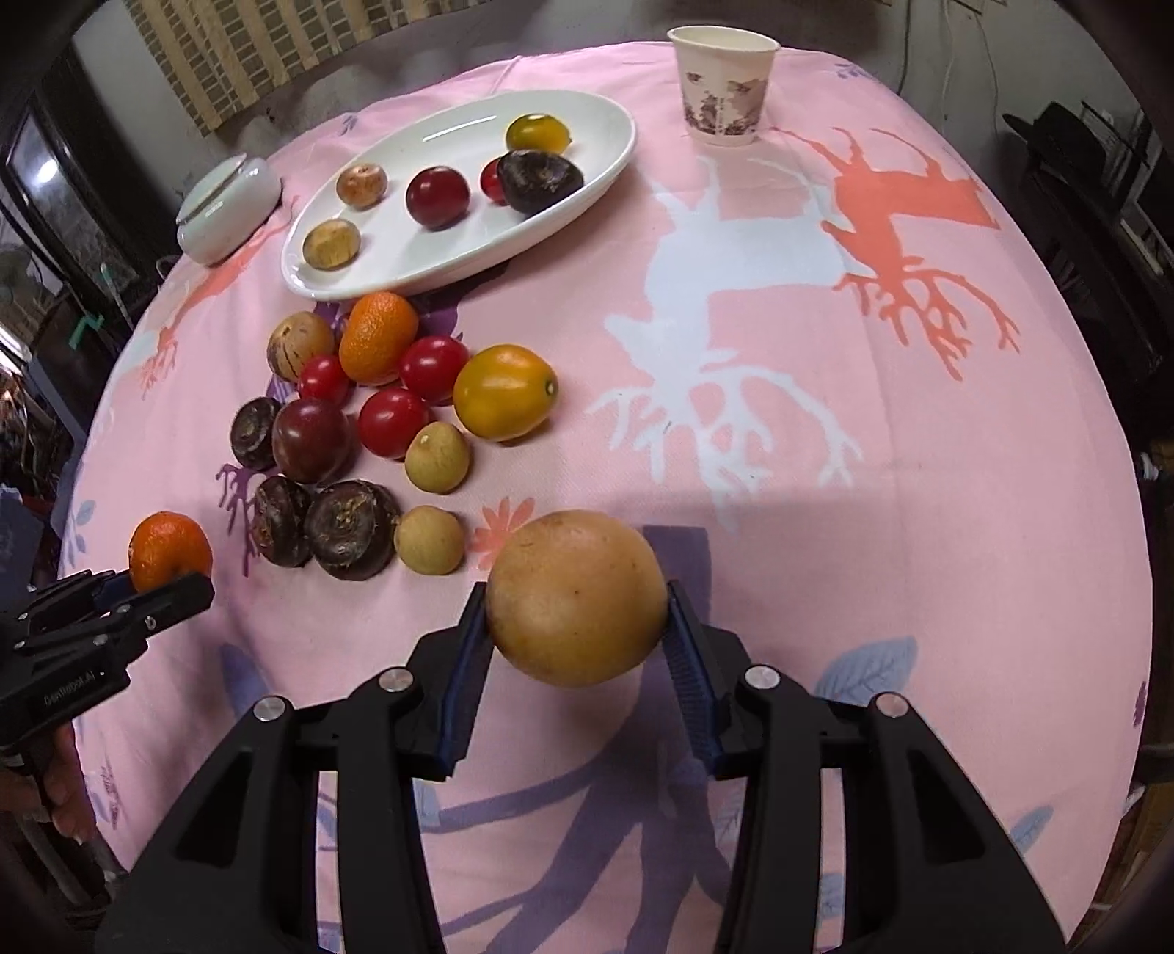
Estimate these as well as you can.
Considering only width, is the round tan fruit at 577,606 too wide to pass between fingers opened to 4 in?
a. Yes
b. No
b.
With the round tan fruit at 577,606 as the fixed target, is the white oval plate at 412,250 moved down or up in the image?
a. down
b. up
a.
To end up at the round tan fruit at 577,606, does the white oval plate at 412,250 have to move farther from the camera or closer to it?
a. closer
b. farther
a.
